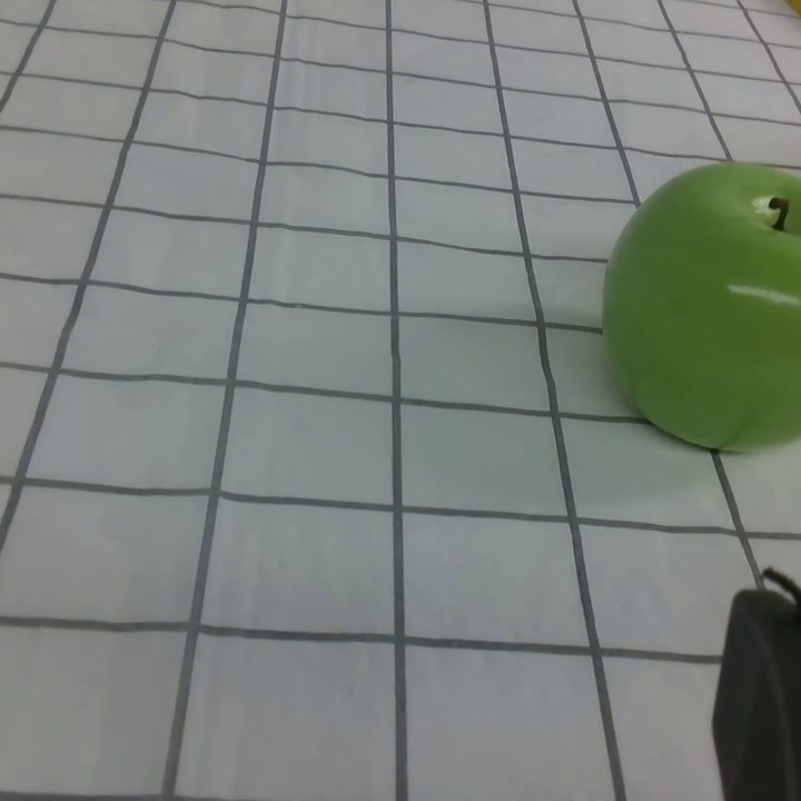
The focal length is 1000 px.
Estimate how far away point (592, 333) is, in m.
0.331
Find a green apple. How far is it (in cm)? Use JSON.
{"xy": [752, 268], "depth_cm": 25.8}
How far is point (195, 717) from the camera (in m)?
0.219
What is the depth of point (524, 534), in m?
0.268
